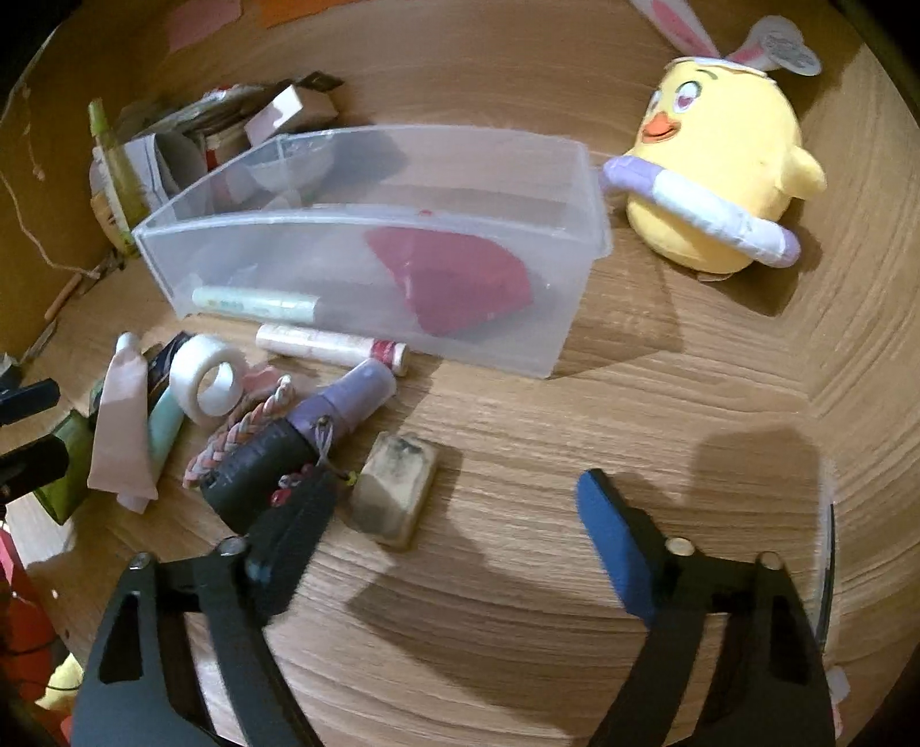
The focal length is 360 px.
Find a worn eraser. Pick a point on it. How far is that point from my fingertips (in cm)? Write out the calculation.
Where the fingertips would meet: at (456, 479), depth ~ 12.9 cm
Worn eraser: at (395, 494), depth ~ 11.9 cm
Ahead = object depth - fingertip depth = 11.9 - 12.9 = -1.0 cm
Right of the fingertips ~ -2.1 cm
Down from the fingertips ~ 0.3 cm
Straight-line distance = sqrt(ahead**2 + right**2 + down**2) = sqrt((-1.0)**2 + (-2.1)**2 + 0.3**2) = 2.3 cm
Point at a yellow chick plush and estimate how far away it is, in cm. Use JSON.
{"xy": [720, 155], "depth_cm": 13.2}
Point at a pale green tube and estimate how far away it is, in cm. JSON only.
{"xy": [252, 301], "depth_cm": 17.2}
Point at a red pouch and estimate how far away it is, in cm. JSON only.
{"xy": [460, 280], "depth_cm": 12.7}
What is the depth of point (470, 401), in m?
0.155
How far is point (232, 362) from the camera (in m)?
0.137
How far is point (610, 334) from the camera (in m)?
0.180
